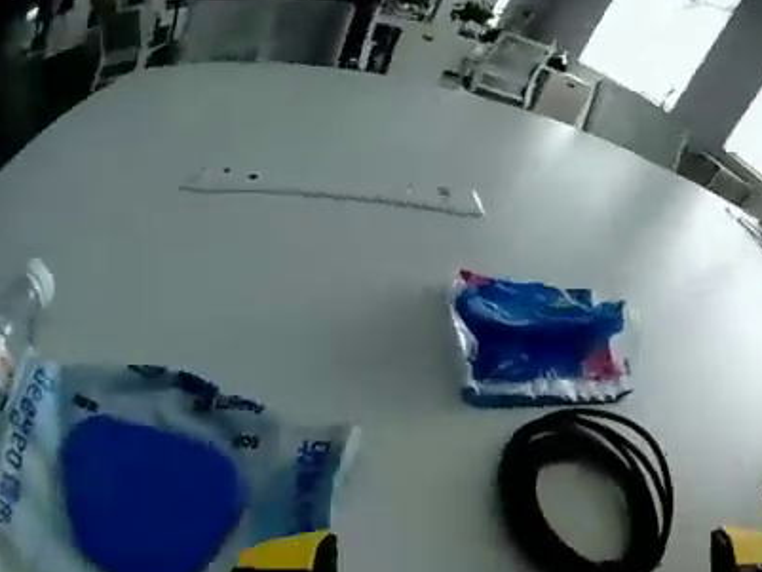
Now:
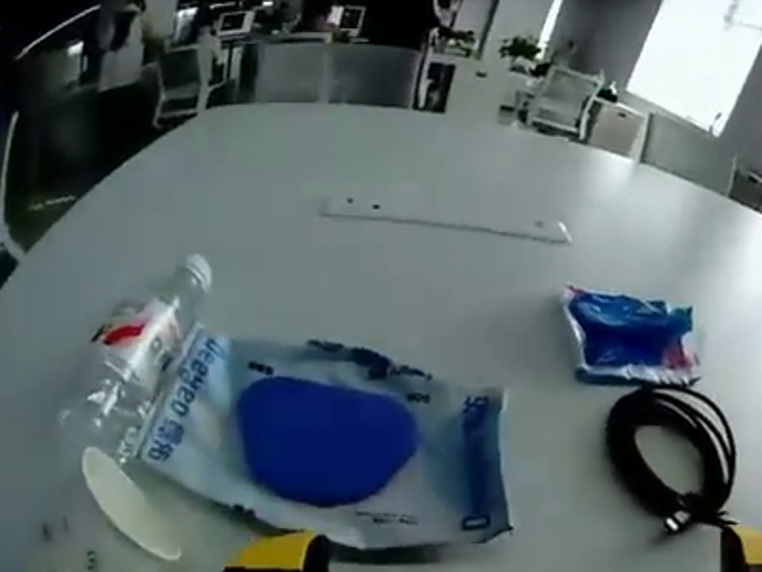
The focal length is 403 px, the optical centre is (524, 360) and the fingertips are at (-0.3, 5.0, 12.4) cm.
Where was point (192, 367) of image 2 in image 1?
[22, 407]
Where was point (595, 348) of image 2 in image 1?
[488, 358]
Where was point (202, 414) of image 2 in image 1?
[34, 466]
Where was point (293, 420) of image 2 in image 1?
[114, 476]
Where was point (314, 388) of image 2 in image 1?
[134, 431]
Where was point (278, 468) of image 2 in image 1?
[100, 540]
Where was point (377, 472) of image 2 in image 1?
[198, 545]
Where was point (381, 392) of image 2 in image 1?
[203, 435]
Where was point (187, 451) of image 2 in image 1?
[23, 514]
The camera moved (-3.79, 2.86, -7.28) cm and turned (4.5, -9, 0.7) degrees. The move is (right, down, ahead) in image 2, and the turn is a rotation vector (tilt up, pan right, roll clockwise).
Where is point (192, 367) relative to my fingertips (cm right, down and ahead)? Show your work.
Same point in image 1: (22, 407)
Lens distortion: too large to triangulate
Depth ≈ 17.9 cm
Right of the camera ≈ -19.8 cm
Down from the camera ≈ 0.4 cm
From the fingertips = (right, down, depth) - fingertips = (-19.8, 0.4, 17.9) - (-0.3, 5.0, 12.4) = (-19.5, -4.6, 5.5) cm
Is that point where the fingertips would close? no
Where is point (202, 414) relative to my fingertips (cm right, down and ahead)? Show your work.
Same point in image 1: (34, 466)
Lens distortion: too large to triangulate
Depth ≈ 17.4 cm
Right of the camera ≈ -18.5 cm
Down from the camera ≈ 3.1 cm
From the fingertips = (right, down, depth) - fingertips = (-18.5, 3.1, 17.4) - (-0.3, 5.0, 12.4) = (-18.2, -1.9, 5.0) cm
Is that point where the fingertips would close? no
